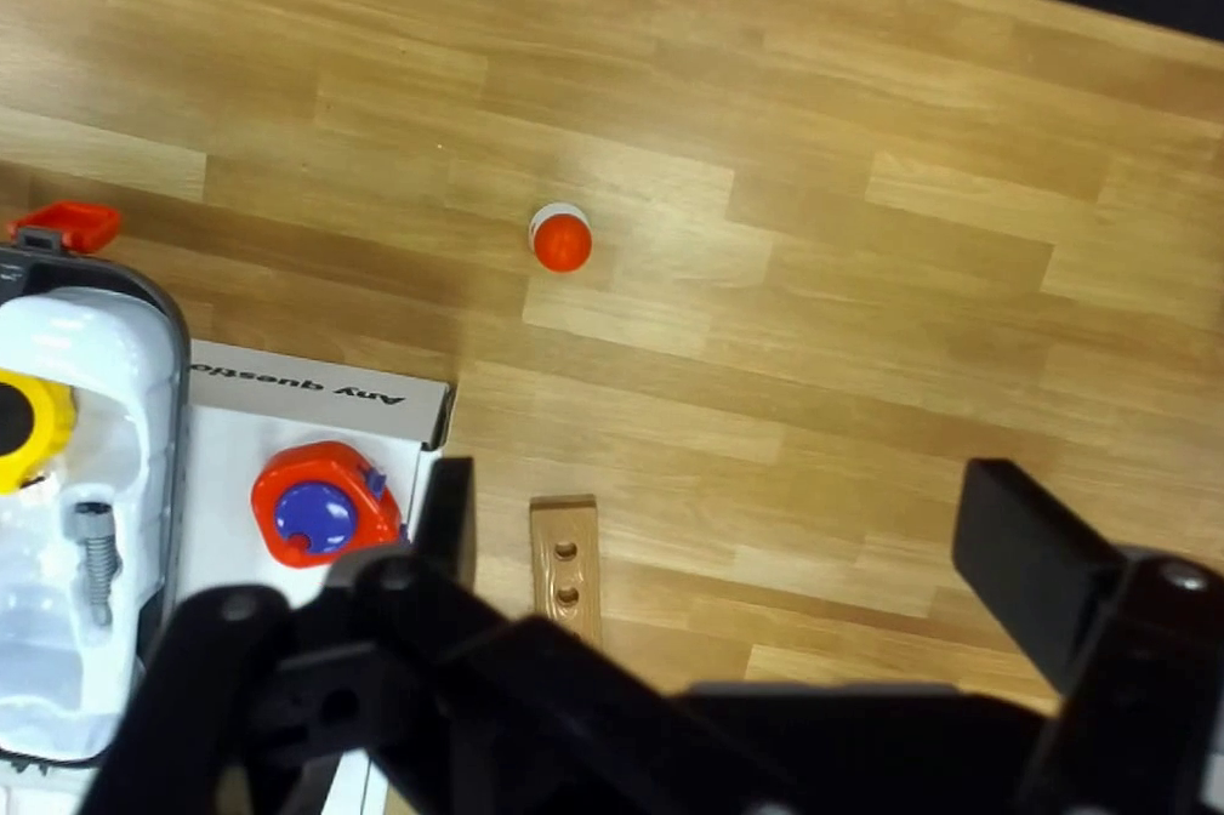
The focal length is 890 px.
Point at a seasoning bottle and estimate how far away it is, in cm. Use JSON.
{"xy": [562, 237], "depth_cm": 43.3}
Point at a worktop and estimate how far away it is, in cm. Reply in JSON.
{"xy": [859, 331], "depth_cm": 51.5}
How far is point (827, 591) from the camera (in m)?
0.563
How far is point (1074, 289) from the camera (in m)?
0.511
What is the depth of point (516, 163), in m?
0.484
